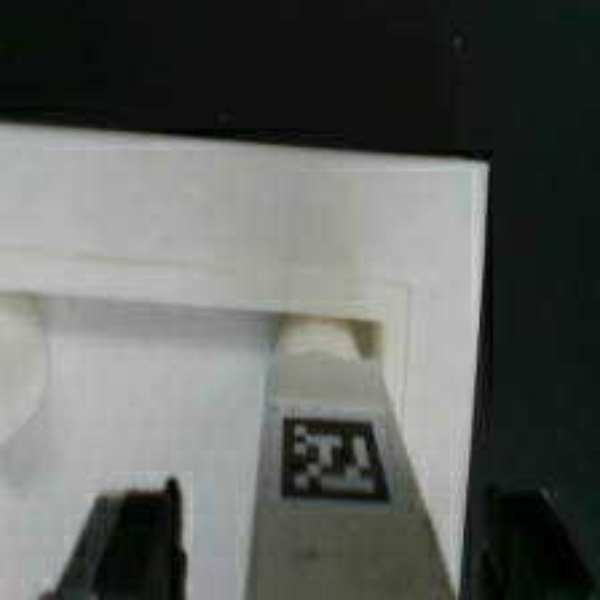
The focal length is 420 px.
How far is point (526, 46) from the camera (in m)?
0.141
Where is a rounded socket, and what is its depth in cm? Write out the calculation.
Location: (322, 344)
Endpoints: (280, 335), (355, 340)
Size in the image = √((355 − 280)² + (340 − 335)²) = 75 px
Physical size ≈ 2.4 cm
Distance from the camera = focal length × physical size ÷ size in the image = 420 × 2.4 ÷ 75 = 13.4 cm
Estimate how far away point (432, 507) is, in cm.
13.0
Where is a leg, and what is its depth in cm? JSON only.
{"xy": [333, 462], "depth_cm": 8.7}
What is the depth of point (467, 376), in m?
0.125
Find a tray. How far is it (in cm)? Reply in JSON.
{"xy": [242, 215], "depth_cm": 12.0}
